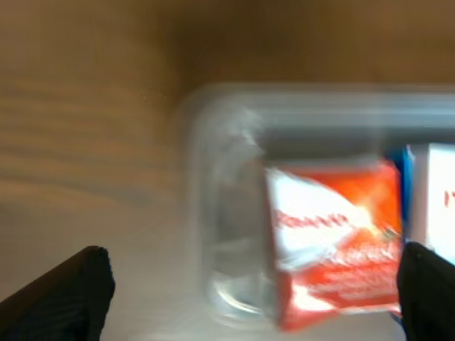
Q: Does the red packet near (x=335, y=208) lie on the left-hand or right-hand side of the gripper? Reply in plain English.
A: Right, no doubt.
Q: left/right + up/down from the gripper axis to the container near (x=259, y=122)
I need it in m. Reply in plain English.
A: Move 0.009 m right and 0.032 m down.
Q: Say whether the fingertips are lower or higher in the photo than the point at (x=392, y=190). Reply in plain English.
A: In the photo, the fingertips appear lower than the point at (x=392, y=190).
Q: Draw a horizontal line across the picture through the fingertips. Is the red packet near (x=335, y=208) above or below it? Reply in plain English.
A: In the picture, the red packet near (x=335, y=208) is above the fingertips.
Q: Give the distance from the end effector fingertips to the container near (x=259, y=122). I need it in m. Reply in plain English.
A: The gap is 0.153 m.
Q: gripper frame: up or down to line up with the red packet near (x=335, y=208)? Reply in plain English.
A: Move the gripper down.
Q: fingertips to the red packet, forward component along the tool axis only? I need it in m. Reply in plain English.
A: 0.094 m.
